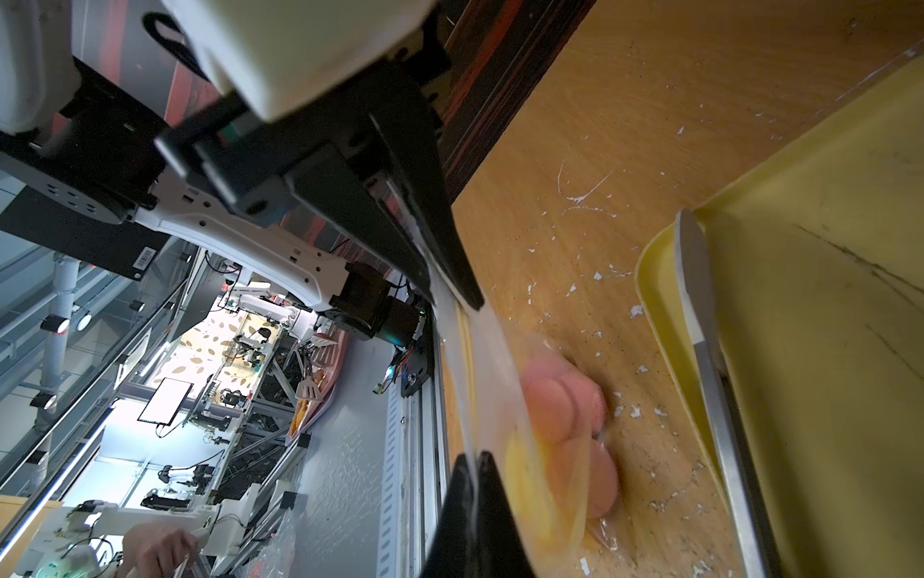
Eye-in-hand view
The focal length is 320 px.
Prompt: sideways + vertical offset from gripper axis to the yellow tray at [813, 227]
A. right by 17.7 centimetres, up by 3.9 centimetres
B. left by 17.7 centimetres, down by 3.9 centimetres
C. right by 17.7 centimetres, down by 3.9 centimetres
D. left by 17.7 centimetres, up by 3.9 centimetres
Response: A

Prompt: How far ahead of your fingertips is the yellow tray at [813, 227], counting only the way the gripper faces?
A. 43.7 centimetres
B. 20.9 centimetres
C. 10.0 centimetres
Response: C

